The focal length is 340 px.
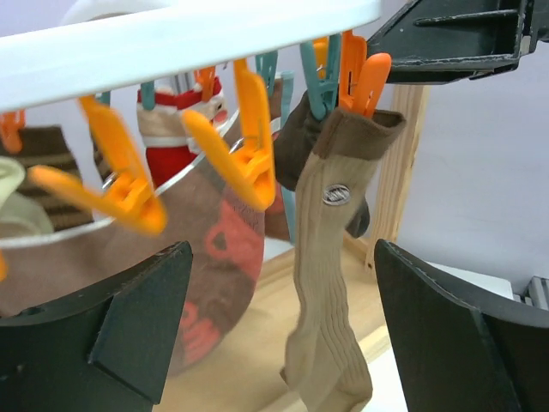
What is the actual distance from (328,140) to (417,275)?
0.337 ft

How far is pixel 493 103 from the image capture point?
1.652 feet

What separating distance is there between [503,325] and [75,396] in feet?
0.289

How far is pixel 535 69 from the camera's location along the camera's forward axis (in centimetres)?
46.6

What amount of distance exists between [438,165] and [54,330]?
0.620 metres

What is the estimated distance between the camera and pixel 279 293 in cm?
61.6

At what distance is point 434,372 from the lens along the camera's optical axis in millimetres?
90

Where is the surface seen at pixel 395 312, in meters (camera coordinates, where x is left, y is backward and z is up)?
(-0.042, -0.121, -0.038)

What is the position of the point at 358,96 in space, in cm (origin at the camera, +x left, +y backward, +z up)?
(-4.4, -18.5, 6.1)

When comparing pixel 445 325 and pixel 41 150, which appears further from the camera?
pixel 41 150

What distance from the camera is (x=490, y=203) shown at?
1.922 ft

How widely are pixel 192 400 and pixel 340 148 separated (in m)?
0.442

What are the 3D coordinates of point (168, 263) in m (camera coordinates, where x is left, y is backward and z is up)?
(0.040, -0.121, -0.021)

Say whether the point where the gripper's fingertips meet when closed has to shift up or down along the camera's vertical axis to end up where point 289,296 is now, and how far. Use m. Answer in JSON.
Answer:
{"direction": "down", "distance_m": 0.144}

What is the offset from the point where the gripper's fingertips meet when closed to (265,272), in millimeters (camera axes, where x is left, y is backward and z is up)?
(26, -483, -105)

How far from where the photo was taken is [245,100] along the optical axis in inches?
5.24

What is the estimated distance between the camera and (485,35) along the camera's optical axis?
181mm

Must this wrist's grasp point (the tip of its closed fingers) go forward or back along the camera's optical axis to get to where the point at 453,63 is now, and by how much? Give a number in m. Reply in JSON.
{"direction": "forward", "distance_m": 0.031}

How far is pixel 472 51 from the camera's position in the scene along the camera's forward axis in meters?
0.183

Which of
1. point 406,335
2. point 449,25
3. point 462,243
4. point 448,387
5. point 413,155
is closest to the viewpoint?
point 448,387

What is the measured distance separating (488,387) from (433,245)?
66.2cm

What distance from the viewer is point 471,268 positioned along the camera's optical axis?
0.664m

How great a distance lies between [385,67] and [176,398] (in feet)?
1.631

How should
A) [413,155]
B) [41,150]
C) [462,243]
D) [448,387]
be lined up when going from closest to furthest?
1. [448,387]
2. [41,150]
3. [413,155]
4. [462,243]

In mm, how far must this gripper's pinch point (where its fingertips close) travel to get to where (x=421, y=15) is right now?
149

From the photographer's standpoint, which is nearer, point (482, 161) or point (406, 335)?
point (406, 335)

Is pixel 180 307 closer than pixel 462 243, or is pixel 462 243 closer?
pixel 180 307
